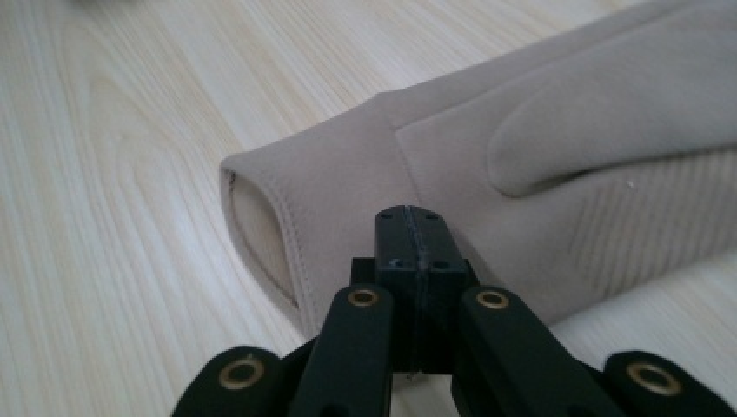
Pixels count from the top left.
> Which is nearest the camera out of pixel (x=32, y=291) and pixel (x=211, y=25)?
Pixel (x=32, y=291)
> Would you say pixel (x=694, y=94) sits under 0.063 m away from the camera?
Nope
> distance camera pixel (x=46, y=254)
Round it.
0.14 m
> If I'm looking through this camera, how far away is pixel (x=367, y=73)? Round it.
0.14 m
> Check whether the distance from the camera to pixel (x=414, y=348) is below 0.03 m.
Nope
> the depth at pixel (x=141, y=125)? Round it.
0.15 m
